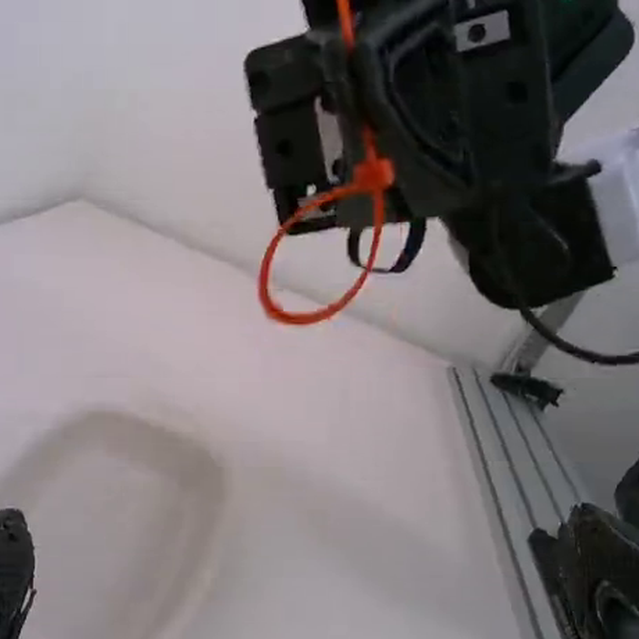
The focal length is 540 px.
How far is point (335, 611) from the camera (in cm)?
38.7
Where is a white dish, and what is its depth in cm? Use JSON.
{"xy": [115, 513], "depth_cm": 38.1}
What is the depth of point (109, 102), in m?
0.84
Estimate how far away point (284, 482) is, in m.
0.49
